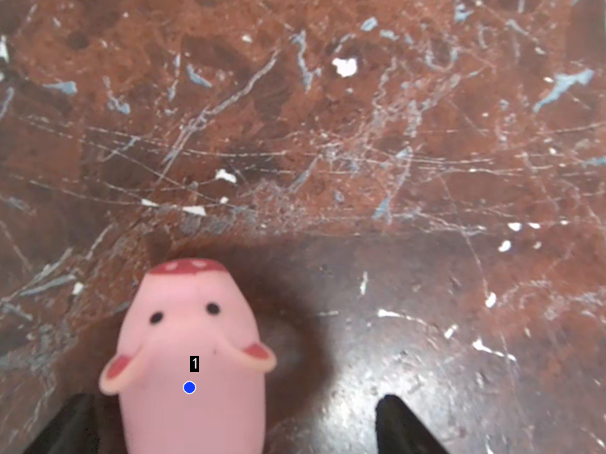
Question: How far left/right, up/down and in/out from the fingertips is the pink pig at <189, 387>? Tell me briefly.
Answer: The move is 10 millimeters to the left, 18 millimeters up and 7 millimeters back.

